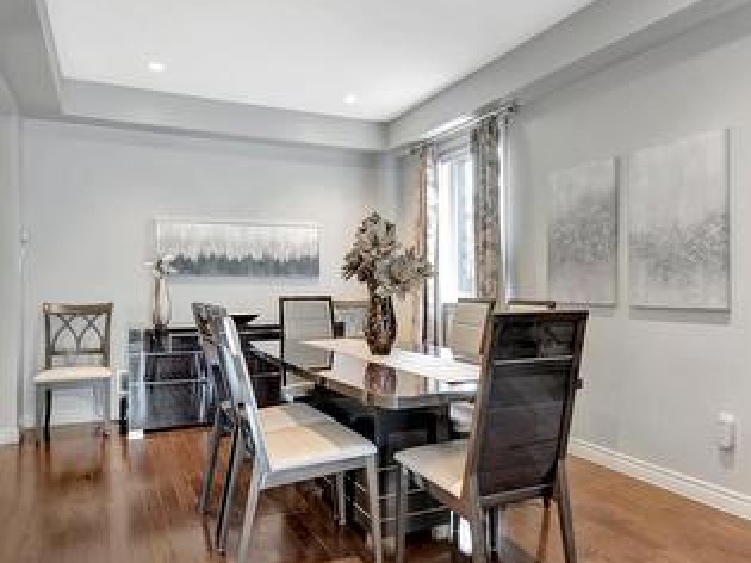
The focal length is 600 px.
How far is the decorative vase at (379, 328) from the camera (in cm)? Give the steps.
Endpoints: (385, 294), (378, 355)
True size: about 31.8 cm
Size in pixels = sqrt((385 - 378)^2 + (355 - 294)^2) = 61 px
Depth = focal length * true size / size in pixels = 600 * 31.8 / 61 = 312.8 cm
